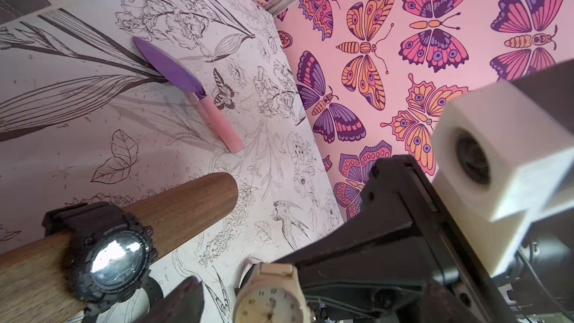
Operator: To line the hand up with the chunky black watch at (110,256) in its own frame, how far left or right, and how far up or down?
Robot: Shift 13.8 cm to the left and 4.7 cm down.
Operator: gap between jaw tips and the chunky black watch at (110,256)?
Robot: 15.7 cm away.
